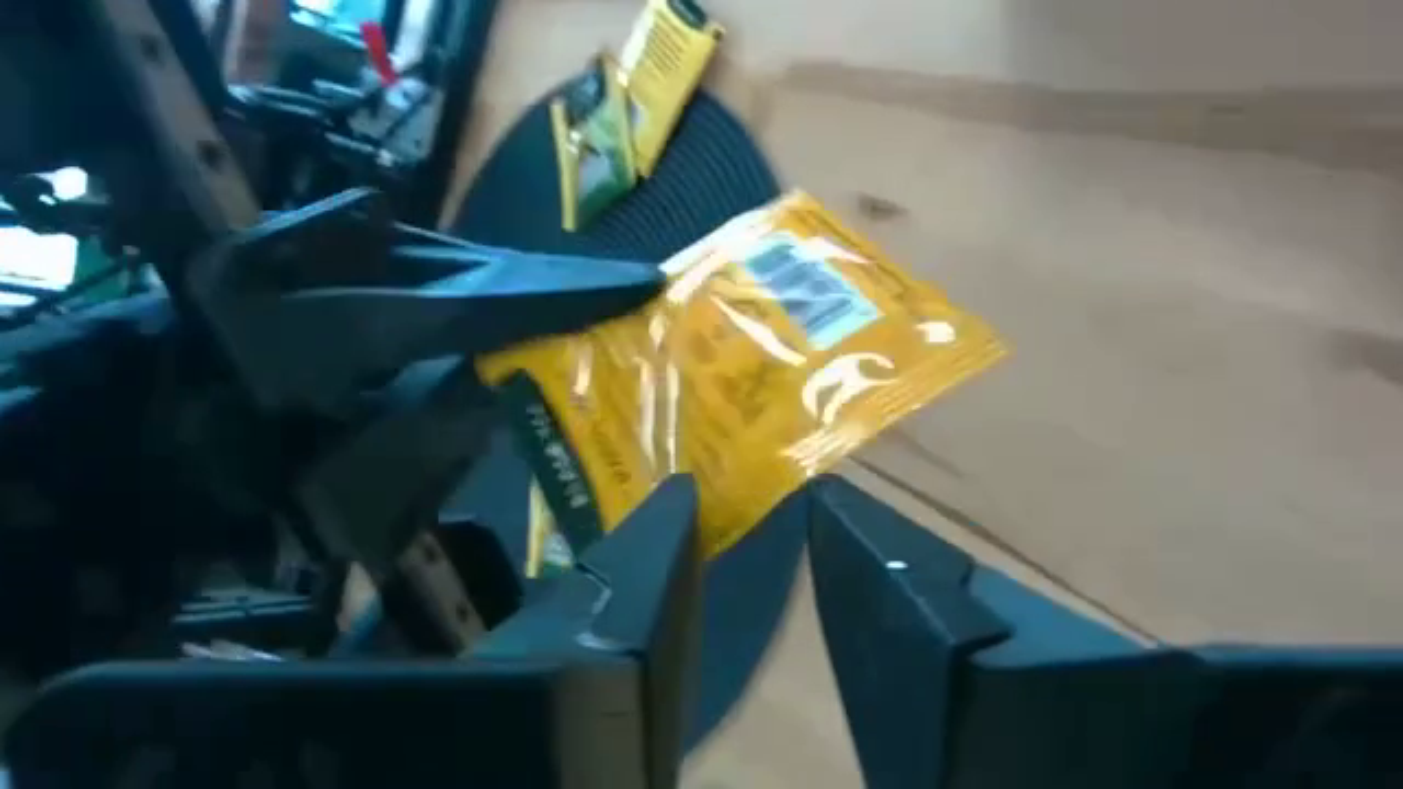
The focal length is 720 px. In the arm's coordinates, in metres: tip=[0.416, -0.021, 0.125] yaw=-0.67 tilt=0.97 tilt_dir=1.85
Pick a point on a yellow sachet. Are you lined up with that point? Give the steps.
Yellow sachet: pixel (792, 347)
Spot straight below the gripper: (764, 512)
Offset right in the picture ≈ -0.001 m
Offset up in the picture ≈ 0.027 m
Picture right, in the arm's axes = (cos(yaw), sin(yaw)) = (cos(-0.67), sin(-0.67)) = (0.784, -0.621)
Picture up, in the arm's axes = (-sin(yaw), cos(yaw)) = (0.621, 0.784)
Move = offset right · picture right + offset up · picture up = -0.001 · (0.784, -0.621) + 0.027 · (0.621, 0.784) = (0.016, 0.022) m
Goal = tip + move = (0.416, -0.021) + (0.016, 0.022) = (0.432, 0.001) m
Length of the move = √(0.016² + 0.022²) = 0.027 m
Lined up (within 0.02 m)? 0.027 ≥ 0.02, so no
